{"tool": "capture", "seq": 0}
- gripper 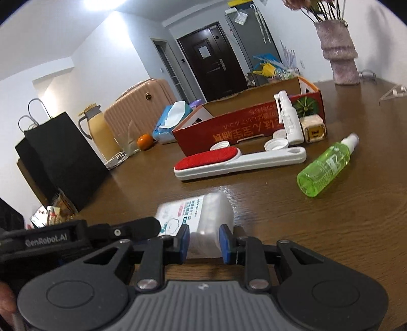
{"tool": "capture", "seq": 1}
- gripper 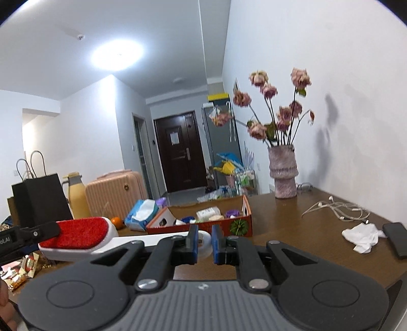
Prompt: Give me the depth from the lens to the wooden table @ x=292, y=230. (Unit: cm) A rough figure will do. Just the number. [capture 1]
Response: 52

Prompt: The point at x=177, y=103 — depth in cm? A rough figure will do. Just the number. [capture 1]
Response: 481

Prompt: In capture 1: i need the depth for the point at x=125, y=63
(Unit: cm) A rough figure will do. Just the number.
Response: 249

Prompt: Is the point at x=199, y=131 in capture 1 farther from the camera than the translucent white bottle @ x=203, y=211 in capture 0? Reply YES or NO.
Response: YES.

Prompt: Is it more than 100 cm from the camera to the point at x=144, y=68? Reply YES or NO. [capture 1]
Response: YES.

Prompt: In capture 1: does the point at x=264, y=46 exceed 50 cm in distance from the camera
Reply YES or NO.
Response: YES.

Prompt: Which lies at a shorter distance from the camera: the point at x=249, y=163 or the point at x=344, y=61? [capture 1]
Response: point at x=344, y=61

